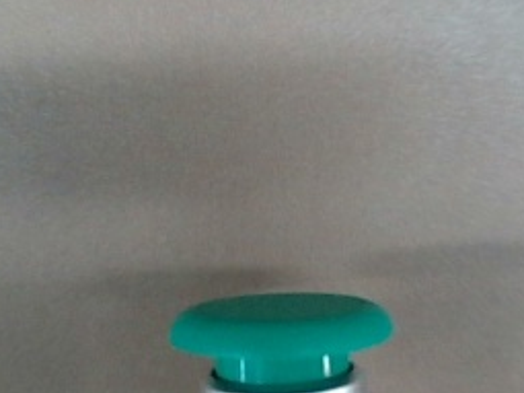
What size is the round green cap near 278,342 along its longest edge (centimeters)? 3.4
